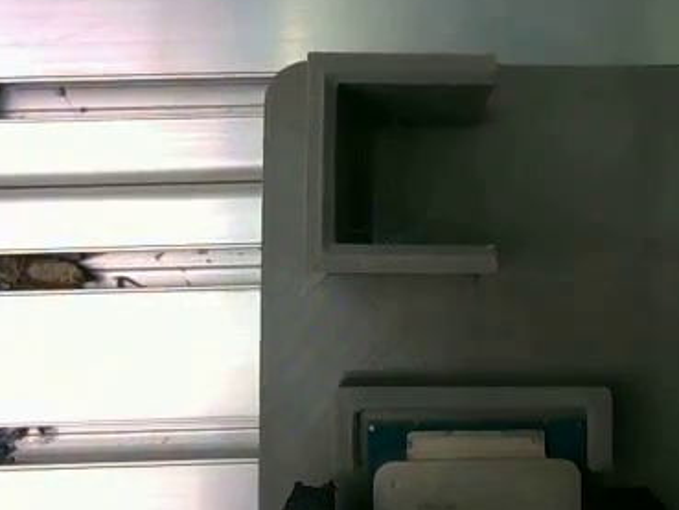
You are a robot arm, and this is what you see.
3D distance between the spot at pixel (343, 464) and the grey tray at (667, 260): 8.4 centimetres
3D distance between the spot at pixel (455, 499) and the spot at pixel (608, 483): 3.9 centimetres
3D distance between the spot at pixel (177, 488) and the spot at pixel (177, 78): 9.4 centimetres
